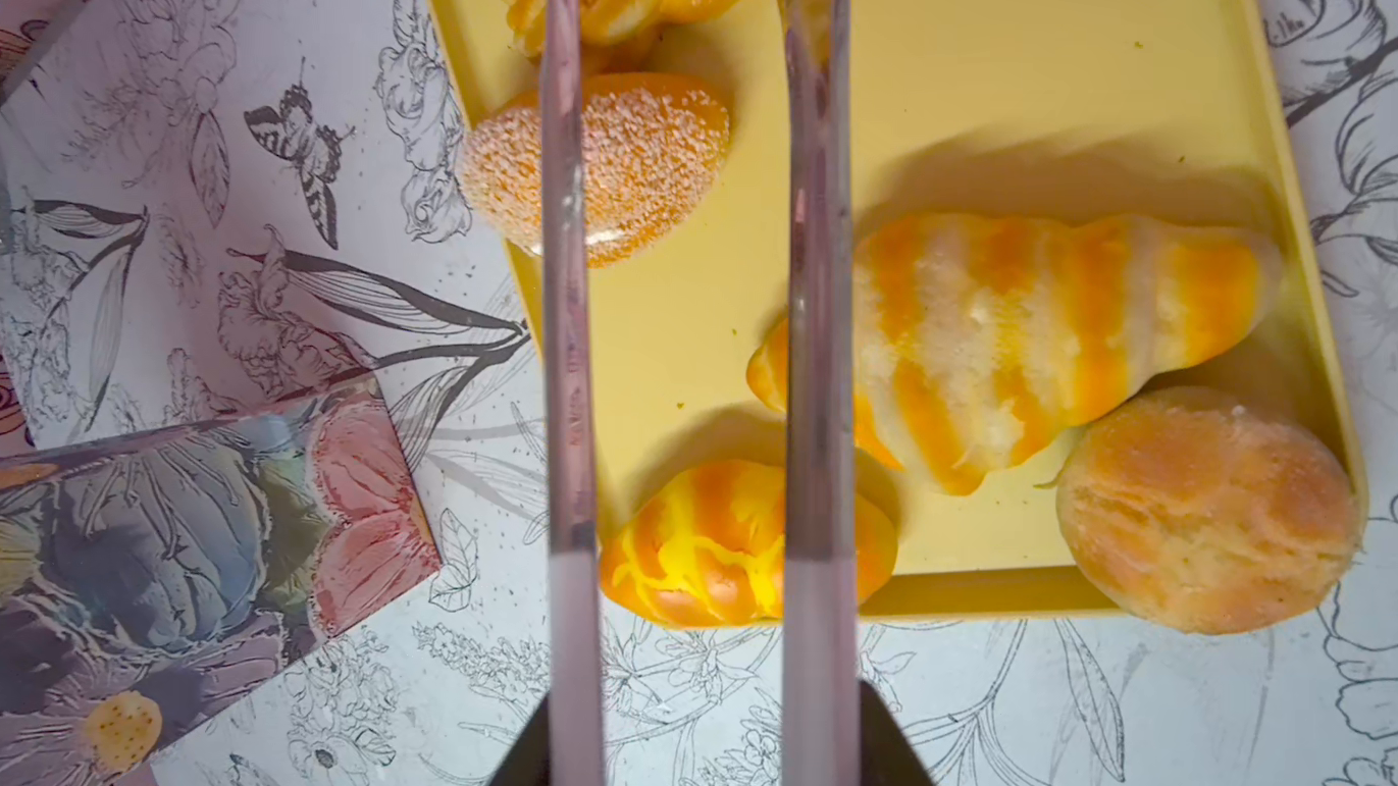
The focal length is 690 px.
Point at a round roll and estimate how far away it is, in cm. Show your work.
Position in the image: (1208, 514)
Edge pixels: (1157, 621), (1255, 411)
Span in the image = √((1255 − 1157)² + (621 − 411)²) = 232 px
Real span ≈ 6.1 cm
Distance from the camera = focal length × real span ÷ span in the image = 690 × 6.1 ÷ 232 = 18.1 cm
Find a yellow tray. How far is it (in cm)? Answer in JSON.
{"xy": [1058, 47], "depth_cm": 20.4}
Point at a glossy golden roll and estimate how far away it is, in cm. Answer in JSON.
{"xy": [1018, 323], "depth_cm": 18.6}
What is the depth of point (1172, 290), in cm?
17.9
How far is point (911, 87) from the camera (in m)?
0.225
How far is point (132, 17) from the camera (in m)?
0.436
